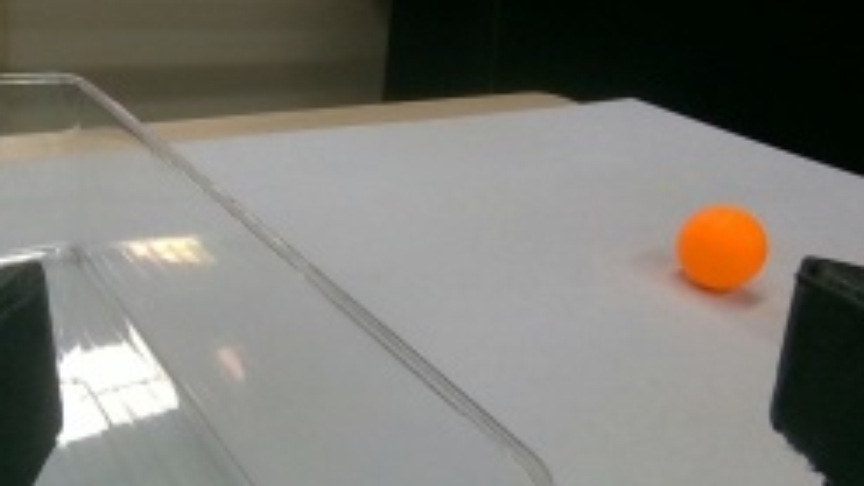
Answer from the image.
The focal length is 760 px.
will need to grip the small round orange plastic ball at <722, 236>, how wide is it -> 1.5in
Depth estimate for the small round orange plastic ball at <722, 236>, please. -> 13.8in
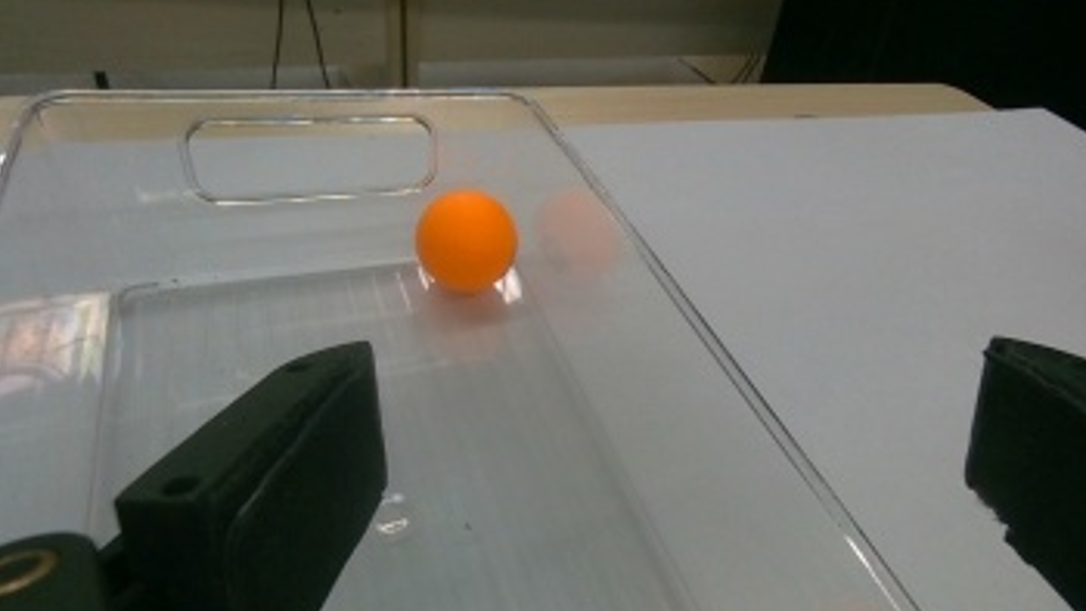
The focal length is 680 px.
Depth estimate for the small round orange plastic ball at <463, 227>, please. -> 10.3in
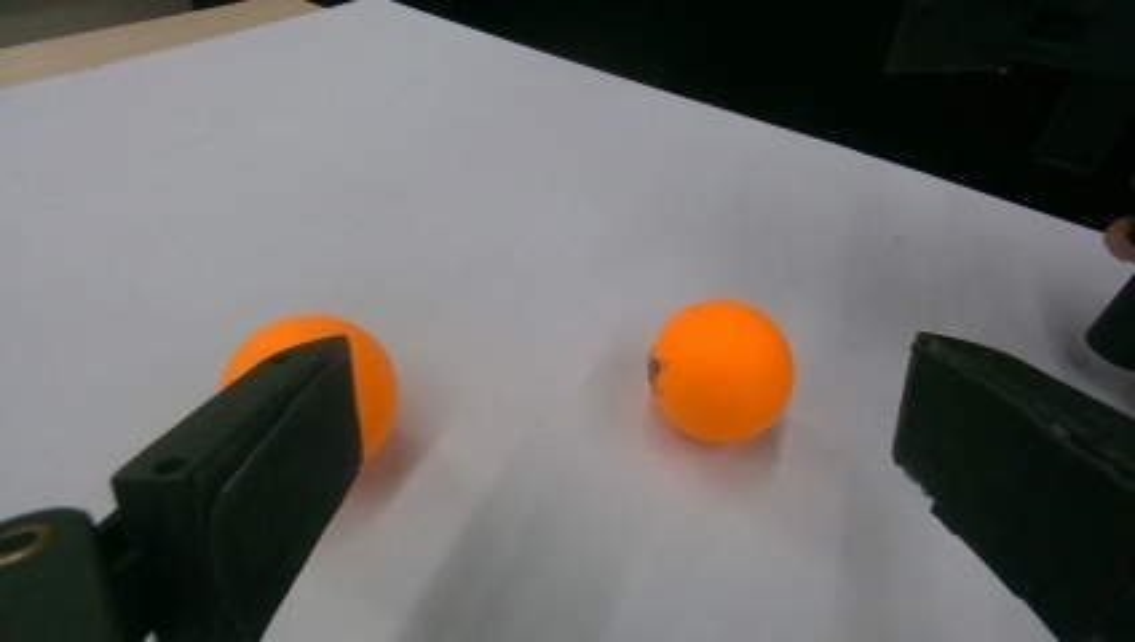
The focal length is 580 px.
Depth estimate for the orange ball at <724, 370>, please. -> 5.8in
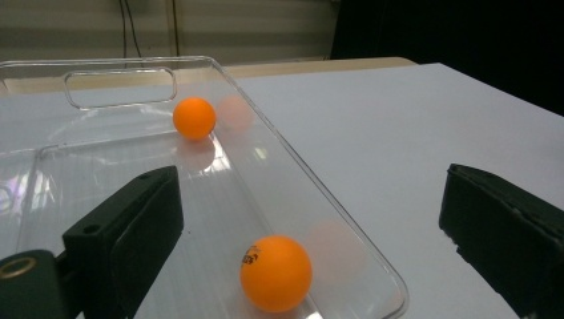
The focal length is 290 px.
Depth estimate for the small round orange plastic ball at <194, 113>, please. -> 10.5in
